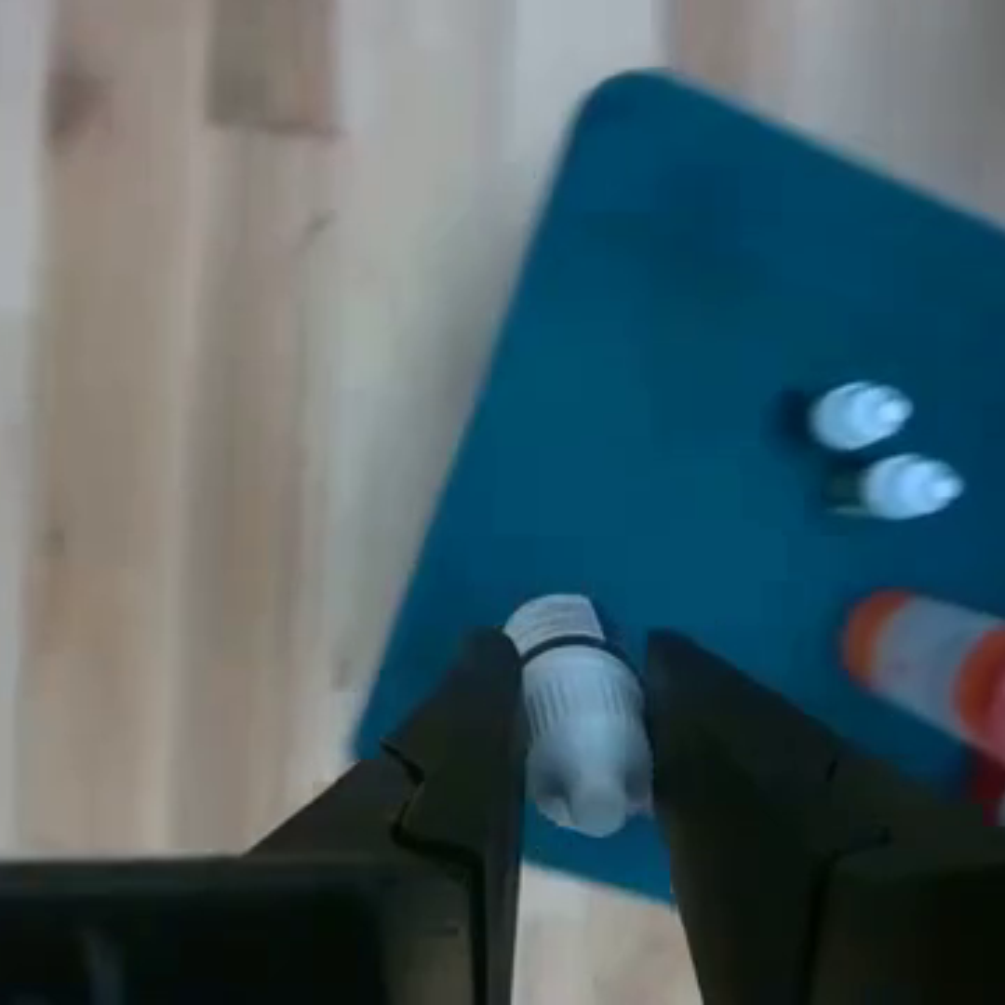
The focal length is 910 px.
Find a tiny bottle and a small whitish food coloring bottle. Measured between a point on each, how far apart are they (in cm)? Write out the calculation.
Tiny bottle: pixel (903, 487), depth ≈ 24.8 cm
Small whitish food coloring bottle: pixel (861, 414), depth ≈ 24.8 cm
Gap in the image plane ≈ 2.3 cm
Depth gap = 24.8 - 24.8 = 0.0 cm
Distance = sqrt(gap in the image plane^2 + depth gap^2) = sqrt(2.3^2 + 0.0^2) = 2.3 cm
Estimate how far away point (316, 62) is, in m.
0.26
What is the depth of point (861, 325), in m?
0.28
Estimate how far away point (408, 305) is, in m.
0.27
